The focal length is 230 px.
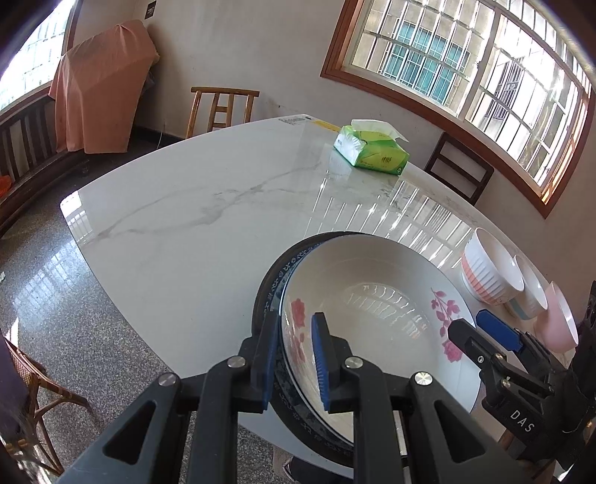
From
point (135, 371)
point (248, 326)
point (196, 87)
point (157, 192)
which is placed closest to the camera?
point (248, 326)

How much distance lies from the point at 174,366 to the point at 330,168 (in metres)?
0.360

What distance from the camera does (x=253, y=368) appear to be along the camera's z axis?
7.6 cm

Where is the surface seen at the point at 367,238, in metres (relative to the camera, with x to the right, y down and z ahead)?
(0.060, -0.015, 0.179)

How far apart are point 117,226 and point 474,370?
0.345 m

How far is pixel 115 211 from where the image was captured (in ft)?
0.639

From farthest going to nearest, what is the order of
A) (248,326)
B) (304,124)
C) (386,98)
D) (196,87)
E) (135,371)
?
1. (196,87)
2. (386,98)
3. (135,371)
4. (304,124)
5. (248,326)

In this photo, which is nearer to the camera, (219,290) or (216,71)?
(219,290)

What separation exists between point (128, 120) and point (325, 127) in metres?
1.718

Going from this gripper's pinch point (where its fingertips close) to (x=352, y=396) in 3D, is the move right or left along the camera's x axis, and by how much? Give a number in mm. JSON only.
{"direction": "right", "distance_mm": 20}

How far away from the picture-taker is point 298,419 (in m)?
0.091

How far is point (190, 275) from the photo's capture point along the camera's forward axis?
0.563 ft

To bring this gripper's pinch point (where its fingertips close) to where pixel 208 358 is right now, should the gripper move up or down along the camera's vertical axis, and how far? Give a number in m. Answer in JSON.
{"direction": "down", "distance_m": 0.032}

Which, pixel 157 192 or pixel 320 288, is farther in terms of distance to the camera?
pixel 157 192

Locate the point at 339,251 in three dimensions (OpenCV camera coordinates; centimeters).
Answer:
(3.4, -0.4, 16.8)

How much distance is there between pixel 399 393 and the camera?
0.212ft

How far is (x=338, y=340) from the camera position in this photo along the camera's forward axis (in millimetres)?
95

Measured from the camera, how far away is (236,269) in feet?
0.613

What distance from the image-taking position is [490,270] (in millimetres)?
197

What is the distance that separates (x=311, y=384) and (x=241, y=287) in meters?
0.097

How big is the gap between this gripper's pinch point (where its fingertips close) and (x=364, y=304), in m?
0.067

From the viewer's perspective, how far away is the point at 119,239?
0.173m

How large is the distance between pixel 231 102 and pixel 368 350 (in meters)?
1.378

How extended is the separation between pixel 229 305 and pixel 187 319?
1.34 inches

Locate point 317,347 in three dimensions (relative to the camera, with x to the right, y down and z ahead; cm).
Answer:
(1.0, 3.9, 9.3)

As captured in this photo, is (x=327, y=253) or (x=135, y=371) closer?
(x=327, y=253)

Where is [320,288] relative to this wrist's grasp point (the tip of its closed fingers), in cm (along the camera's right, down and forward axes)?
(1.8, -1.3, 2.4)
